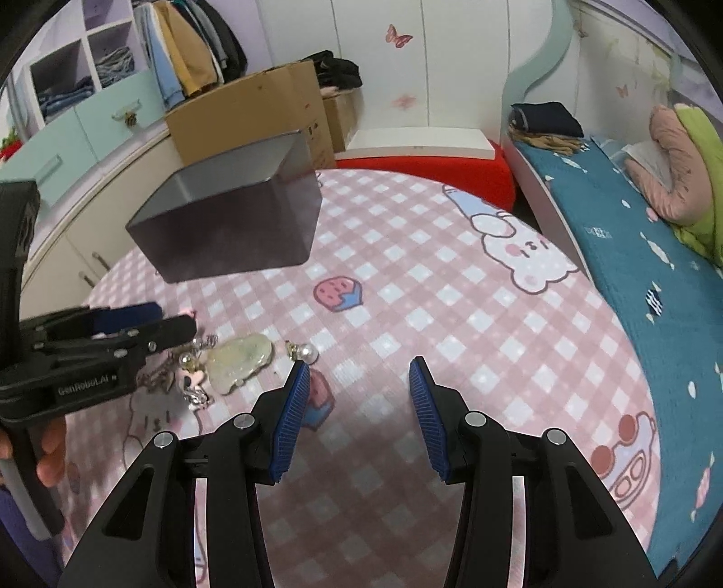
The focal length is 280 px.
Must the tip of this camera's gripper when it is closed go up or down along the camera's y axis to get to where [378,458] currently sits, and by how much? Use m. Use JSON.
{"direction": "down", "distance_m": 0.033}

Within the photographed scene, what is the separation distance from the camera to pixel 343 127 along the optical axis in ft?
3.32

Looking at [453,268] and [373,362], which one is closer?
[373,362]

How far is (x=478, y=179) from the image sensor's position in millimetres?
1023

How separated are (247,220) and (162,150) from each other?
90.5 cm

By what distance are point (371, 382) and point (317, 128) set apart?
37.03 inches

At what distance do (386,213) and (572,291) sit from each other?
0.493ft

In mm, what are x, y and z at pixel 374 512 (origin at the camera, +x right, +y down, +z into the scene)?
(8, 89, 93)

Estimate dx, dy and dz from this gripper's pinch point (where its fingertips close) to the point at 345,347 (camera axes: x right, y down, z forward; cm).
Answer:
(-0.7, -1.2, 1.7)

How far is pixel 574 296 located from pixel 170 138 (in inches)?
43.84

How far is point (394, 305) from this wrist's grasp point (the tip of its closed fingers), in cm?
4.9

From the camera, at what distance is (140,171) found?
608 mm

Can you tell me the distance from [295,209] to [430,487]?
0.17 m

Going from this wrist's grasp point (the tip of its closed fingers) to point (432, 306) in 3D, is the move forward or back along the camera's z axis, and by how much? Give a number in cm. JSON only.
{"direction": "forward", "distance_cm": 2.5}

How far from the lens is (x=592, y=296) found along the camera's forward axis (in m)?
0.14

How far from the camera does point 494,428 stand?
0.227 feet

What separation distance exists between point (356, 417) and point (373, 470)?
26mm

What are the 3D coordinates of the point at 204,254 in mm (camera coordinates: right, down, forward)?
(-113, -34, 182)

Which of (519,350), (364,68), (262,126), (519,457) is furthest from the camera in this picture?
(364,68)

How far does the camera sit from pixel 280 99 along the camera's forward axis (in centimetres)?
58.5

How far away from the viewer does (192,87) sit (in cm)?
65.9

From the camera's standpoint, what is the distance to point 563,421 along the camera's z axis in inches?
3.89

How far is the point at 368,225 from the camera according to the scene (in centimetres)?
20.6

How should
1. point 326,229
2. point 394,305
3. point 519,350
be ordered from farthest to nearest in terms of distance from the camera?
point 326,229 > point 394,305 > point 519,350

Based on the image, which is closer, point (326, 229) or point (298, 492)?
point (298, 492)

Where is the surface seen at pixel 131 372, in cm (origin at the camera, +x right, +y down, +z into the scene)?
(-9.9, 3.1, 9.0)

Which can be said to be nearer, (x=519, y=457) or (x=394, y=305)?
(x=519, y=457)
